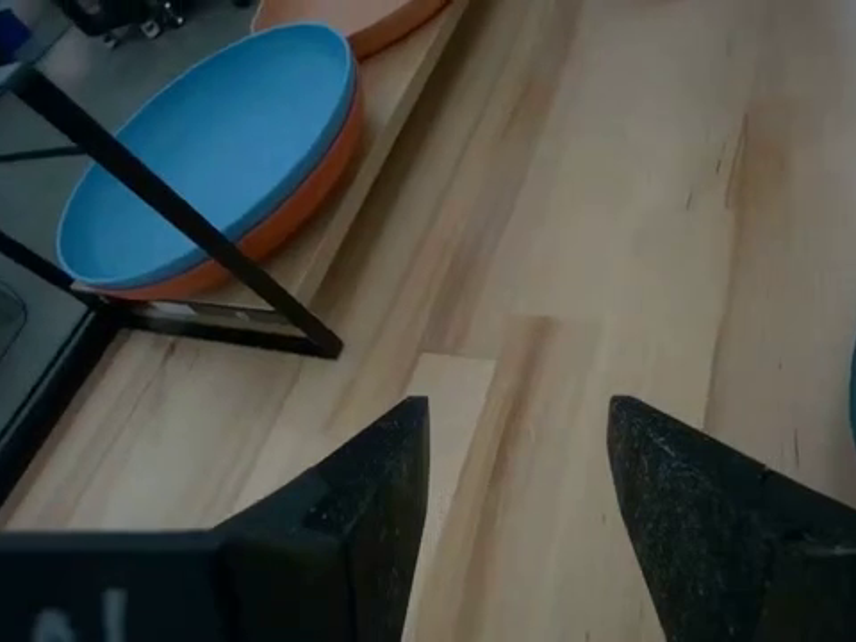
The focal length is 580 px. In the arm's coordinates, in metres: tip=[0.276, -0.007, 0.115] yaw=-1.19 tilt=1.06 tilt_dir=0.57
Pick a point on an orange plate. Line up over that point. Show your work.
Orange plate: pixel (286, 213)
Spot straight below the gripper: (620, 590)
Gap right in the picture ≈ -0.123 m
Gap up in the picture ≈ 0.164 m
Picture right, in the arm's axes = (cos(yaw), sin(yaw)) = (cos(-1.19), sin(-1.19)) = (0.372, -0.928)
Picture up, in the arm's axes = (-sin(yaw), cos(yaw)) = (0.928, 0.372)
Move = gap right × picture right + gap up × picture up = -0.123 × (0.372, -0.928) + 0.164 × (0.928, 0.372) = (0.106, 0.175) m
New position = tip + move = (0.276, -0.007) + (0.106, 0.175) = (0.382, 0.168) m
Distance to move = √(0.106² + 0.175²) = 0.205 m
Already lined up (within 0.02 m)? 0.205 ≥ 0.02, so no
